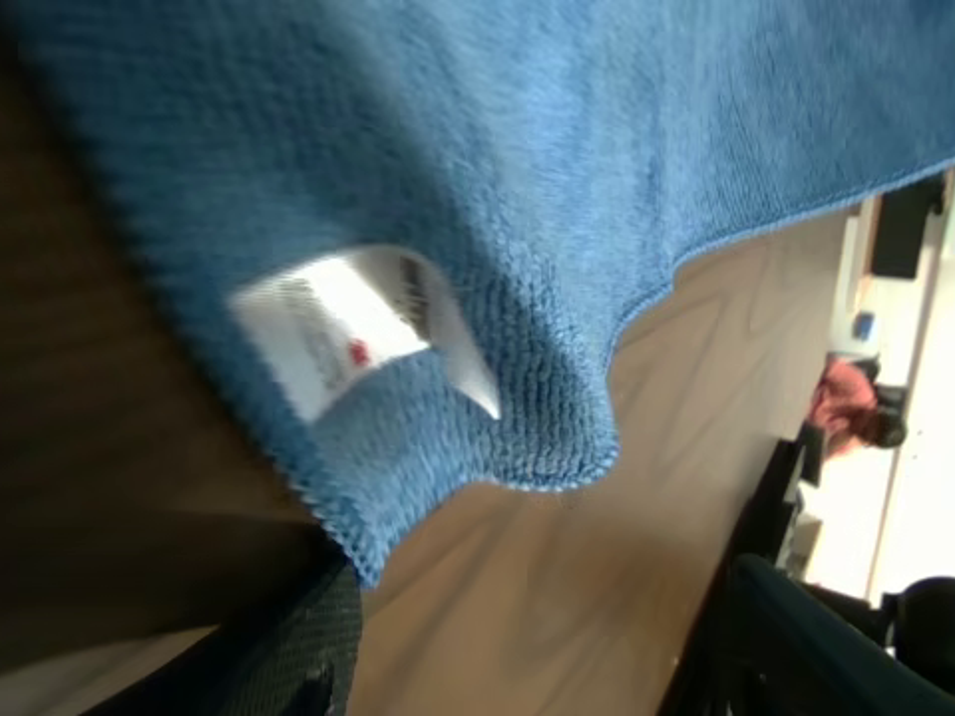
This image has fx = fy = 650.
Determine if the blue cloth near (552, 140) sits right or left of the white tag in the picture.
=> right
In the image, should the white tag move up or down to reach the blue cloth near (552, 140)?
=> up
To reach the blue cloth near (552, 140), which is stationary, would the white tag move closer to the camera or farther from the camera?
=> farther
